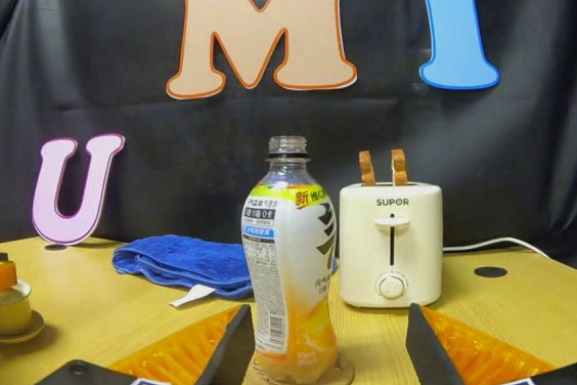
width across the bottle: 5.0 cm
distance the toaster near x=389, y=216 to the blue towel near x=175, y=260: 30.8 cm
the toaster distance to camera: 31.5 cm
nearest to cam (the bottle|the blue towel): the bottle
